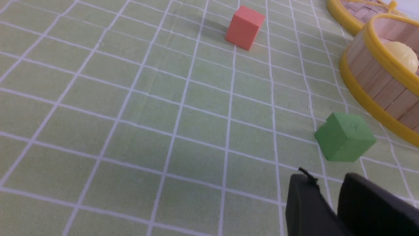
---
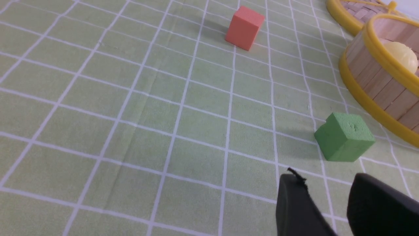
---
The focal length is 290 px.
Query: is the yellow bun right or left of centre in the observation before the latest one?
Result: Right.
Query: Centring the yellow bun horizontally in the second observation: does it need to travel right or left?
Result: Left.
